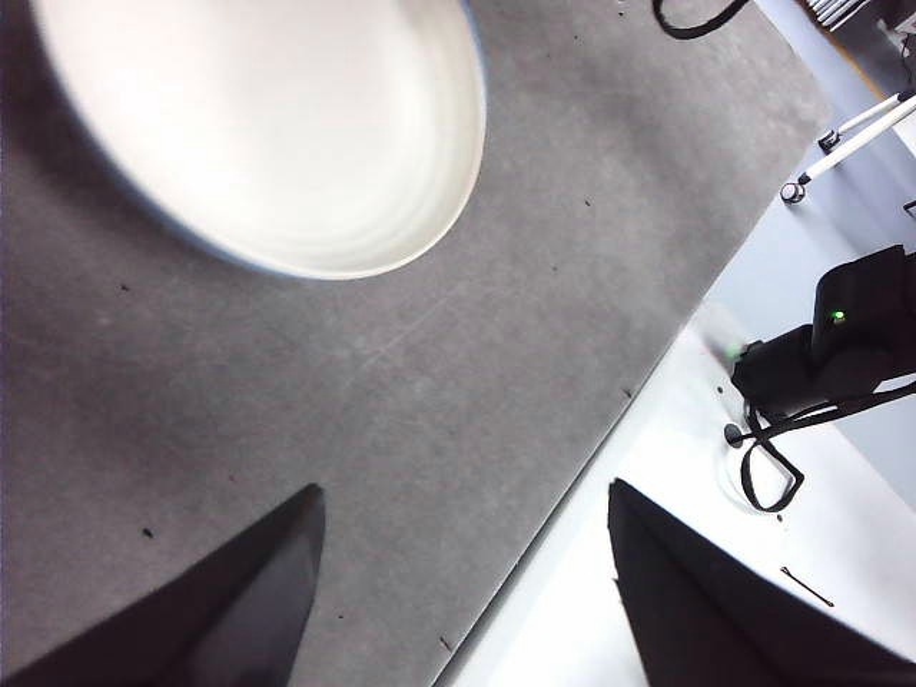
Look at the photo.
Euclidean distance, fingertips → the white plate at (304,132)?
Answer: 11.1 in.
